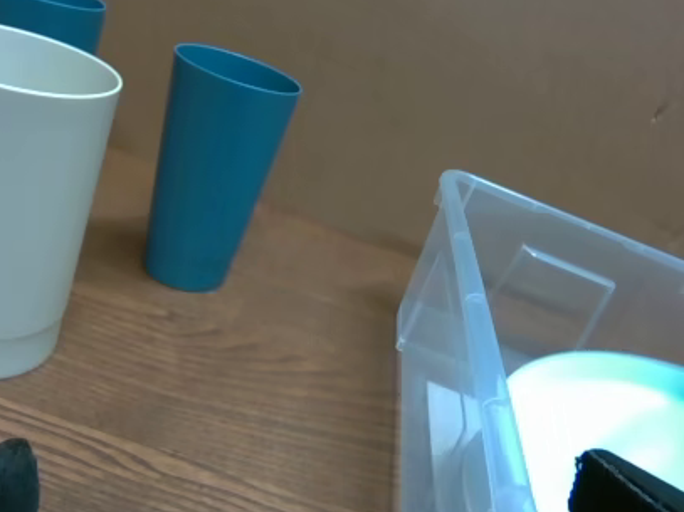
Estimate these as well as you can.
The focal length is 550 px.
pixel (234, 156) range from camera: 35.9 cm
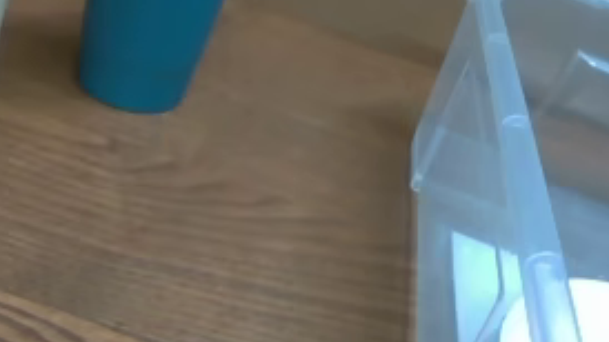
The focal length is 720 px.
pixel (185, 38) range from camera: 39.5 cm
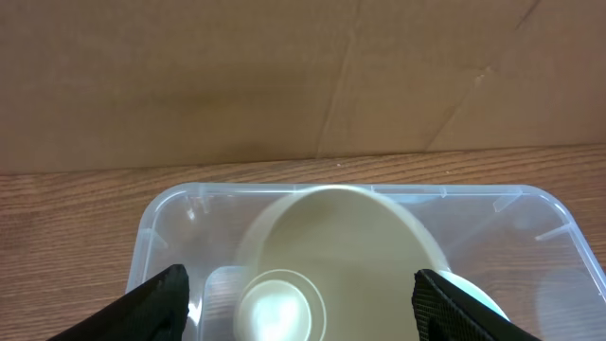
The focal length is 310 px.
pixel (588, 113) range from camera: 37.3 cm
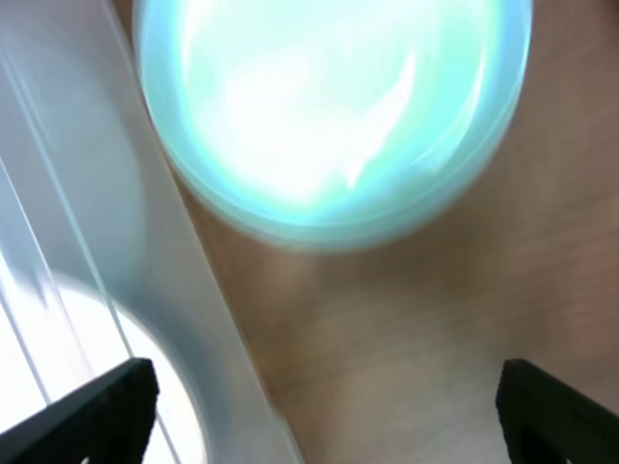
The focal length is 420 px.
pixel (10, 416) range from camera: 28.5 cm
